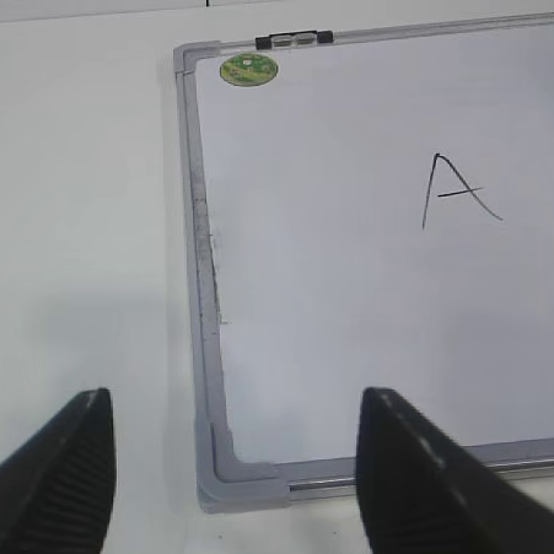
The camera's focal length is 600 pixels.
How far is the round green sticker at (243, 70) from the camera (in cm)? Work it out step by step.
Actual size ≈ 5.4 cm
Edge pixels: (220, 70), (278, 70)
Size in the image = 278 - 220 = 58 px
Distance = focal length * actual size / size in the image = 600 * 5.4 / 58 = 55.9 cm
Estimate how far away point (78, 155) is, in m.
0.51
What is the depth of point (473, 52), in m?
0.56
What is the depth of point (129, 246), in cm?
43.8
